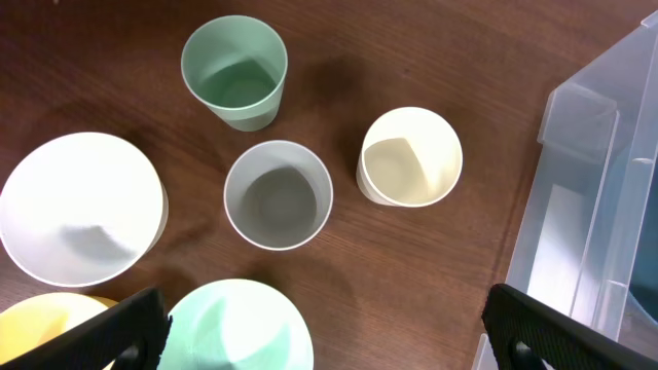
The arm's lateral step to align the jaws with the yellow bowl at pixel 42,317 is 0.228m to the left.
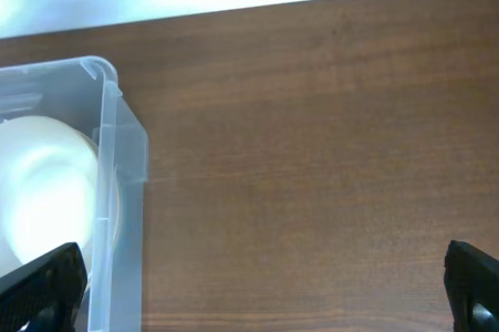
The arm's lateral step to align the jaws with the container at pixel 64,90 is 0.198m to the left.
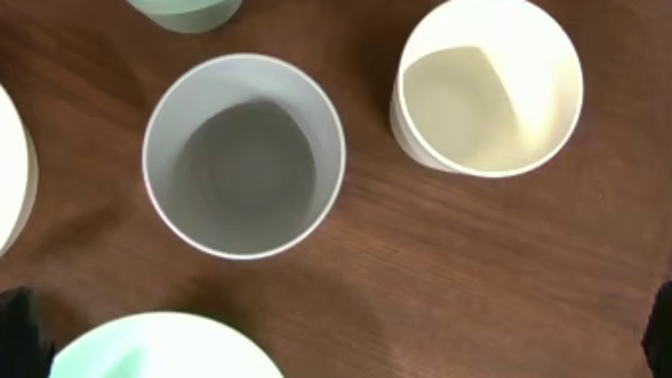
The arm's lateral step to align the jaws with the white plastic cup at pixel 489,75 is 0.070m to the right.
